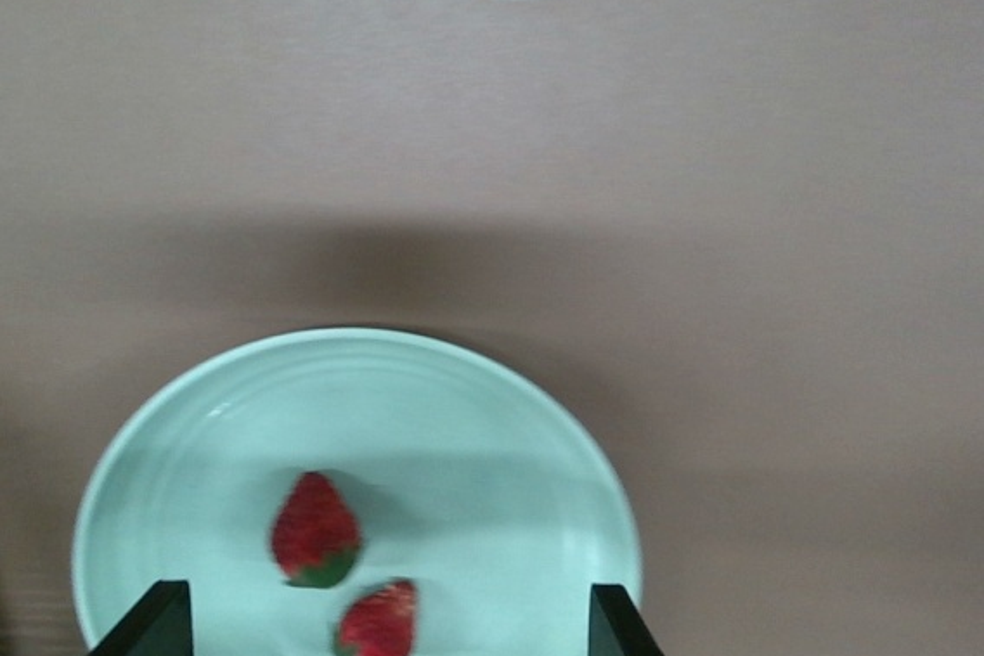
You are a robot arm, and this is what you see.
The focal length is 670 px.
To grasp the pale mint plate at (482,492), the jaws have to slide right.
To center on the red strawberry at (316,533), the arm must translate left.
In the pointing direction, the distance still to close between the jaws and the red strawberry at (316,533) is 6.2 cm.
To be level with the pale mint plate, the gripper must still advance 8.5 cm.
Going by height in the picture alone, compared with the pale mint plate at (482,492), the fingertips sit lower.
